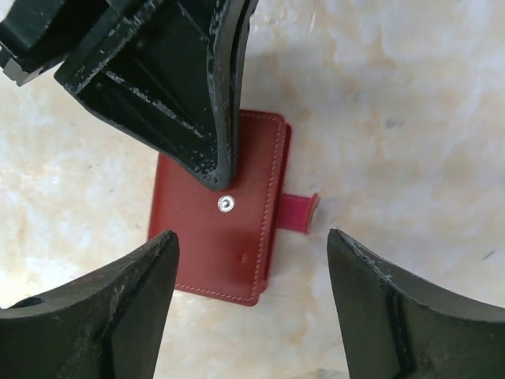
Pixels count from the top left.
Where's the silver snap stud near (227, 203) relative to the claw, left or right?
Left!
